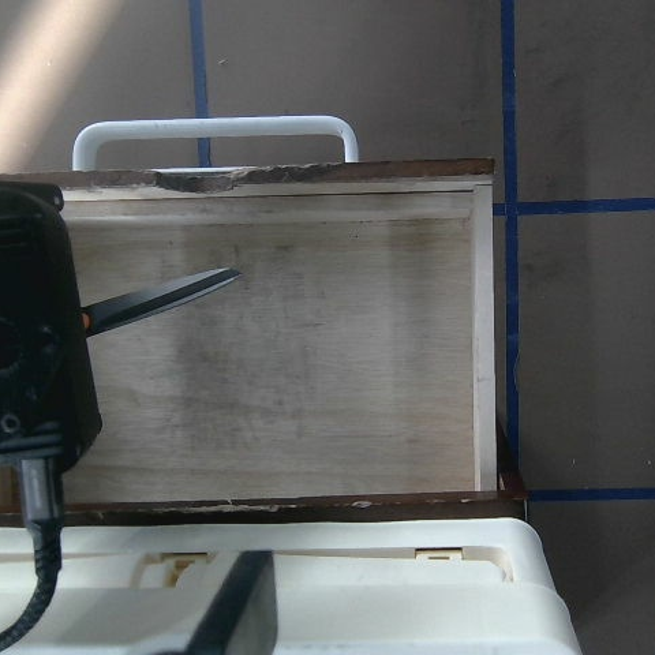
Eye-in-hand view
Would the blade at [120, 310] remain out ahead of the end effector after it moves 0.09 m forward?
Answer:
yes
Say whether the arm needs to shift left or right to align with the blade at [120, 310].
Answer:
left
